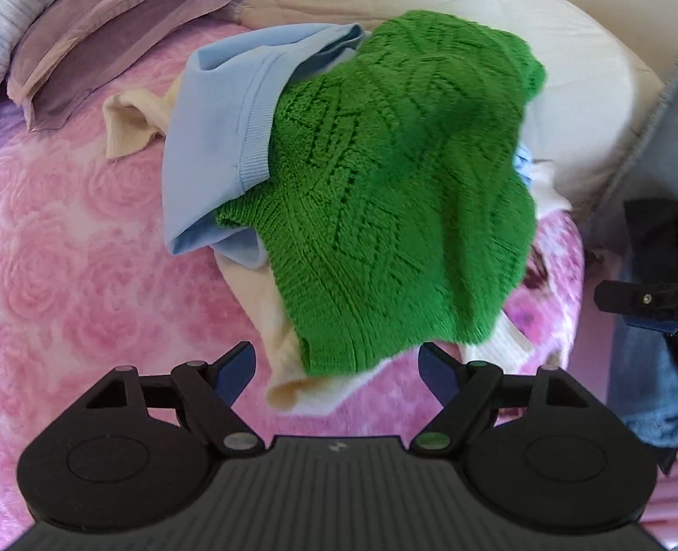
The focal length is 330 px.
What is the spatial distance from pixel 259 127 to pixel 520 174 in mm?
288

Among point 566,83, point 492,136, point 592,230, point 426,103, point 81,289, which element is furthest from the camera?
point 592,230

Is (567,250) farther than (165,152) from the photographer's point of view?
Yes

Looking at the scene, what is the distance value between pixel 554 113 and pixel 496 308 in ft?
1.003

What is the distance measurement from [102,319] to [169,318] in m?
0.069

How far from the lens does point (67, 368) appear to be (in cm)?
20.9

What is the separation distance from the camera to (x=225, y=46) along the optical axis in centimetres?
21.3

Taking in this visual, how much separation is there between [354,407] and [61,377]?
26.1 centimetres

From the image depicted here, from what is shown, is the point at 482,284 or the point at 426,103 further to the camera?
the point at 482,284

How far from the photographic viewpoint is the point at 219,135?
0.196 meters

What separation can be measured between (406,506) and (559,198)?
0.474 m

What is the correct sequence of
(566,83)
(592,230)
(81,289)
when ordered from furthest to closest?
(592,230), (566,83), (81,289)

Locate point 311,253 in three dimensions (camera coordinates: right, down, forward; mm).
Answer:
(-16, -12, 186)

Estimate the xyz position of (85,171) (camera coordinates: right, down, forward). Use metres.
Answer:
(-0.308, -0.126, 0.299)

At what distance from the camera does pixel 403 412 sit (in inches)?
9.88

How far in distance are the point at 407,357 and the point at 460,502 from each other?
23.1cm

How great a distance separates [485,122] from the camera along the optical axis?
0.646 feet

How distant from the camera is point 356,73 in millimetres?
182

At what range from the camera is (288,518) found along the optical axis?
0.042m

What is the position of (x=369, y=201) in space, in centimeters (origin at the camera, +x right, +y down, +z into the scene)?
(1.7, -4.2, 18.2)

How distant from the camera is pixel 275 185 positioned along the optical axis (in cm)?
20.2

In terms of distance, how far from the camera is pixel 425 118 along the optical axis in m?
0.173

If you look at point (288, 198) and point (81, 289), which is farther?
point (81, 289)
